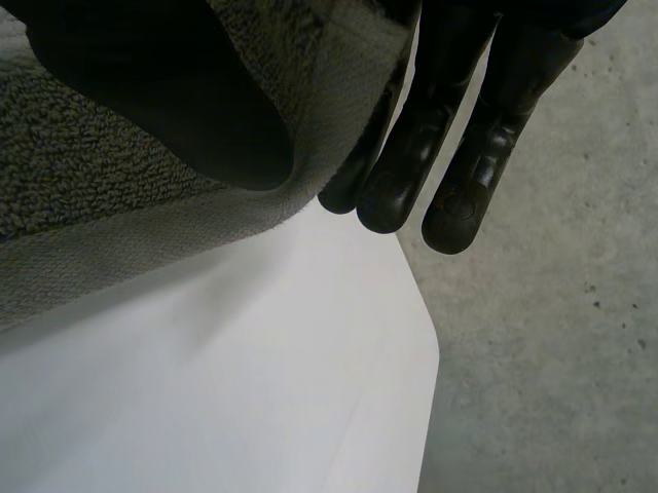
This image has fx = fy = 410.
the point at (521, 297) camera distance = 544 millimetres.
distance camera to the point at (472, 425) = 634 millimetres.
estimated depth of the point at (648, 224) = 466 millimetres.
